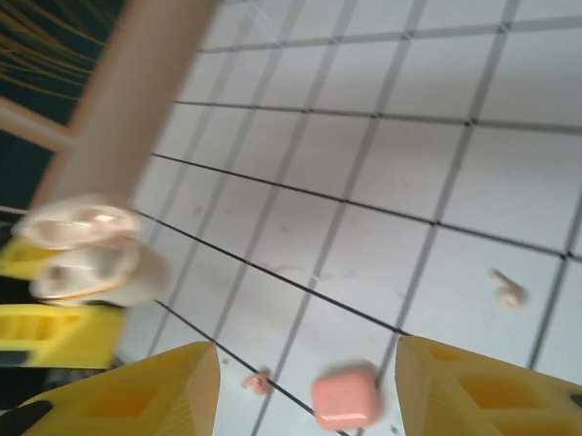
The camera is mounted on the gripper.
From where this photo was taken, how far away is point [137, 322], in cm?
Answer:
roughly 54.4 cm
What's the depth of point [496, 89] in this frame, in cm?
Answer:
roughly 34.4 cm
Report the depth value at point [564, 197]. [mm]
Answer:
roughly 287 mm
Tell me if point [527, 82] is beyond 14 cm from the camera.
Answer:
yes
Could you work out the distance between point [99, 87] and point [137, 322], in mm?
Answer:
roughly 401 mm
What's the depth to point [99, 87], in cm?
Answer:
roughly 65.4 cm
